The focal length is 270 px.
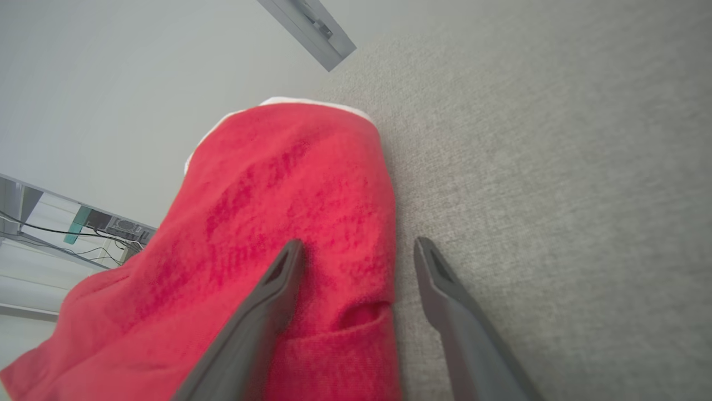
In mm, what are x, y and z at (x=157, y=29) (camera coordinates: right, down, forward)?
(-356, -344, 473)

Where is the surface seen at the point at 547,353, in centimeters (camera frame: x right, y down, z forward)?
(4.8, 3.3, 6.7)

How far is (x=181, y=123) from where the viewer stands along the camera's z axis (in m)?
0.650

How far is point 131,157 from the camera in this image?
2.425 ft

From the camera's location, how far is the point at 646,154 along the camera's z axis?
0.069 m

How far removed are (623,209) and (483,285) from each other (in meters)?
0.041

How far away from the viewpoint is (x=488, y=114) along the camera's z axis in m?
0.109

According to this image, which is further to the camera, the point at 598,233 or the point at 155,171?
the point at 155,171

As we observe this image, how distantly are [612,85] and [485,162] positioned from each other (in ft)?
0.140

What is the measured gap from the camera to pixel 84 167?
752 millimetres

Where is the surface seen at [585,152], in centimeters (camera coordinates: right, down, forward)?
(6.8, -2.1, 8.0)

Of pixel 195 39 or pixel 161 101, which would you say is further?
pixel 161 101

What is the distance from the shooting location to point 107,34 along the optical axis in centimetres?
47.5

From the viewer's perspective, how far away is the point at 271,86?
57.1cm

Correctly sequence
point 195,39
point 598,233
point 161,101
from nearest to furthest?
point 598,233 < point 195,39 < point 161,101

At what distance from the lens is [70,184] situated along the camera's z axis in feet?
2.581

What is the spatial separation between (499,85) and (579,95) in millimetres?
32

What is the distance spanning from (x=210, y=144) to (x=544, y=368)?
157 mm

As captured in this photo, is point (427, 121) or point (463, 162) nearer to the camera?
point (463, 162)

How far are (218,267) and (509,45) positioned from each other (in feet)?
0.520

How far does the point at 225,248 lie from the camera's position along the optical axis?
117mm

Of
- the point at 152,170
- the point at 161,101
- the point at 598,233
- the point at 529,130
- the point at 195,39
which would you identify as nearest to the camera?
the point at 598,233
